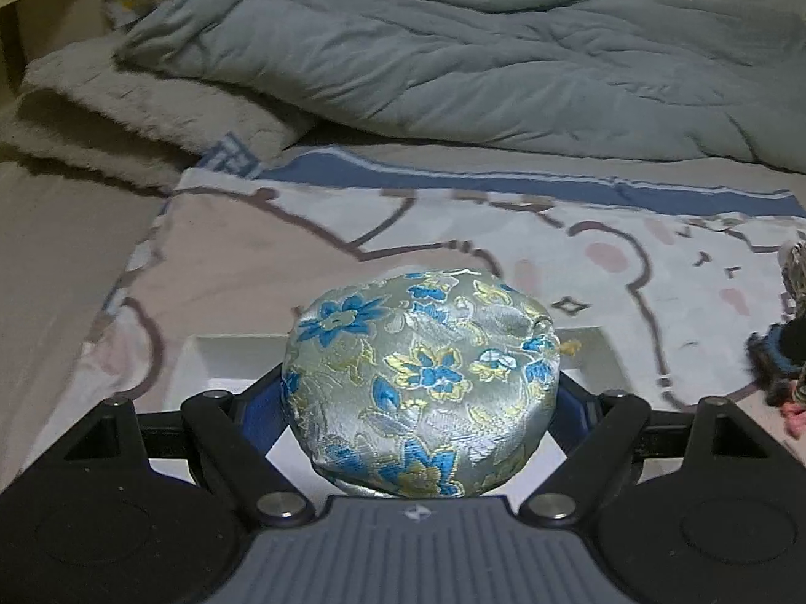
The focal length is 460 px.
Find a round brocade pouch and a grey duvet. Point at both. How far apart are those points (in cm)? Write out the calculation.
Round brocade pouch: pixel (422, 383), depth ≈ 10.9 cm
Grey duvet: pixel (367, 35), depth ≈ 60.1 cm
Gap across the image ≈ 36.6 cm
Depth gap = 60.1 - 10.9 = 49.2 cm
Distance = sqrt(gap across the image^2 + depth gap^2) = sqrt(36.6^2 + 49.2^2) = 61.3 cm
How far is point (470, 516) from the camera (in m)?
0.059
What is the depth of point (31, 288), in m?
0.367
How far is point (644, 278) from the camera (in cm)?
44.3
